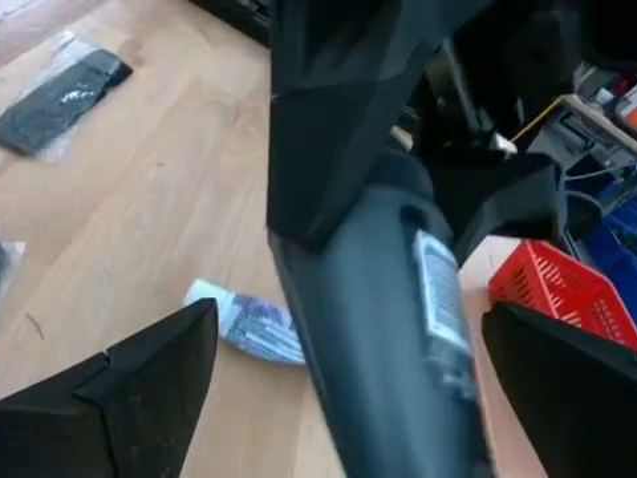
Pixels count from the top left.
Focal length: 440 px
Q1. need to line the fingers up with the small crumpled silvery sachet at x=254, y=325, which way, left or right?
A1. left

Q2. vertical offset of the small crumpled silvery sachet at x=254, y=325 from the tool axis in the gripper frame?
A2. down: 60 mm

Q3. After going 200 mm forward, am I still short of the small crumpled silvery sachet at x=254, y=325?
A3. no

